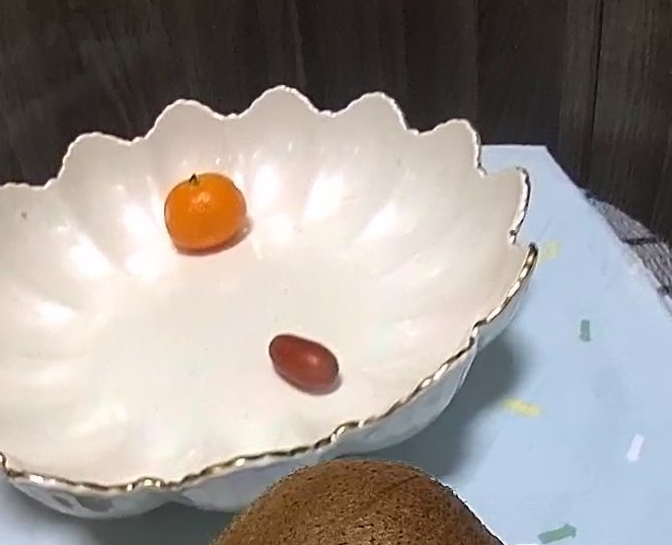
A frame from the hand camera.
(1) What's farther from the viewpoint: the small orange mandarin at column 203, row 211 or the small red oblong fruit at column 304, row 362? Reply in plain English.
Solution: The small orange mandarin, I'd say.
(2) How far is the small orange mandarin at column 203, row 211 located from the small red oblong fruit at column 304, row 362, in centimeters? Reply in plain English.
Solution: approx 12.7 cm
(3) Please compare the surface at column 167, row 315 and the surface at column 285, row 171 and say which is nearer to the camera. Reply in plain English.
Solution: That would be the surface at column 167, row 315.
(4) distance from camera to the surface at column 393, row 507, in centimeters? Reply in plain English.
Solution: Somewhere near 8.0 cm.
(5) how far is it the surface at column 393, row 507 to the surface at column 212, row 146
(Unit: centimeters) Reply in plain English.
Solution: Somewhere around 32.5 cm.
(6) please estimate depth for the surface at column 419, row 497
(Unit: centimeters) Reply in plain English.
Solution: I'd say 8.2 cm.
